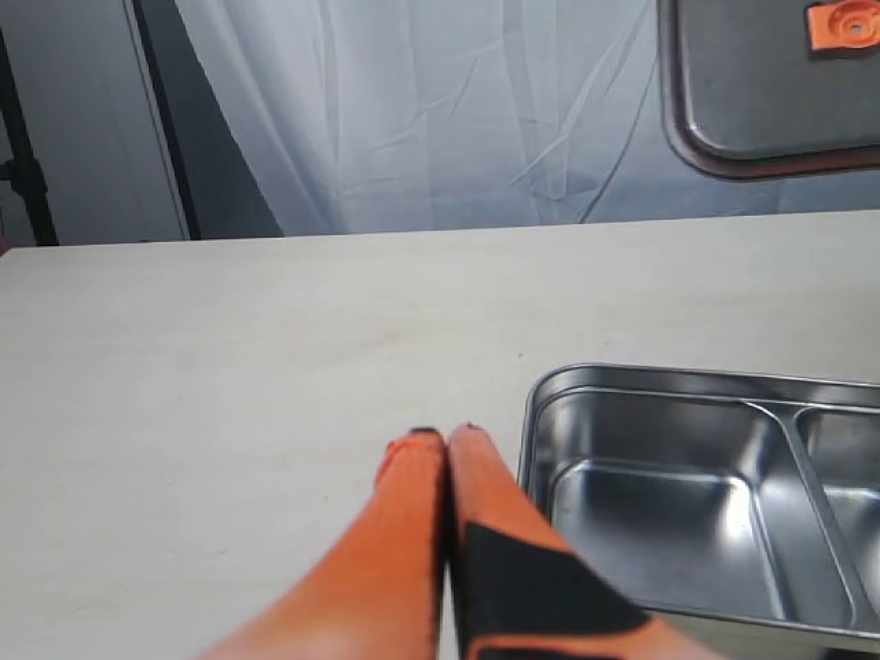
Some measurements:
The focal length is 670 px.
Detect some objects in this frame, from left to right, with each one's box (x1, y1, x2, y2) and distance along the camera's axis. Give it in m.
1. black metal pole: [0, 29, 59, 246], 0.920 m
2. white plastic curtain: [177, 0, 656, 234], 0.732 m
3. silver metal divided tray: [520, 366, 880, 652], 0.369 m

